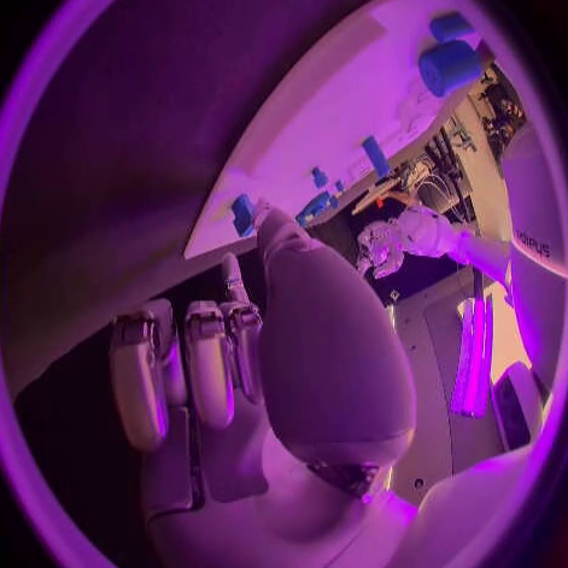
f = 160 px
i need the depth for the point at (x=139, y=215)
I need it in metres. Answer in a sentence.
=> Relative to the camera, the point at (x=139, y=215) sits at a depth of 0.073 metres.
Find the depth of the point at (x=403, y=169). I need it in metres. Answer in a sentence.
=> Seen from the camera, the point at (x=403, y=169) lies at a depth of 1.117 metres.
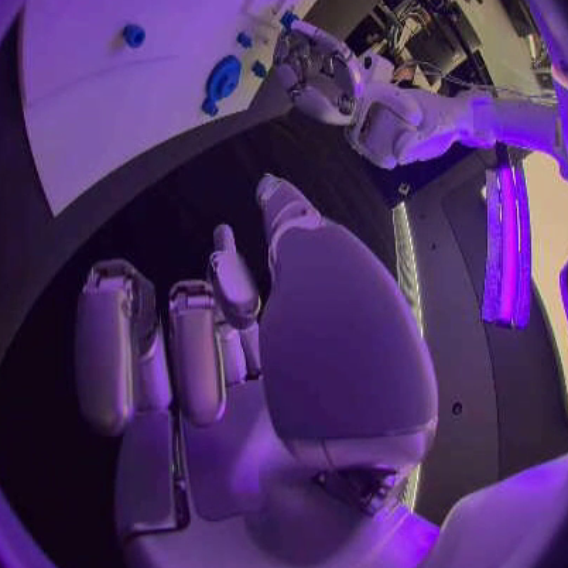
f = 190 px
i need the depth for the point at (x=255, y=110)
I need it in metres. Answer in a sentence.
=> Relative to the camera, the point at (x=255, y=110) sits at a depth of 0.413 metres.
Find the depth of the point at (x=256, y=77). I need it in metres. Answer in a sentence.
=> Seen from the camera, the point at (x=256, y=77) lies at a depth of 0.268 metres.
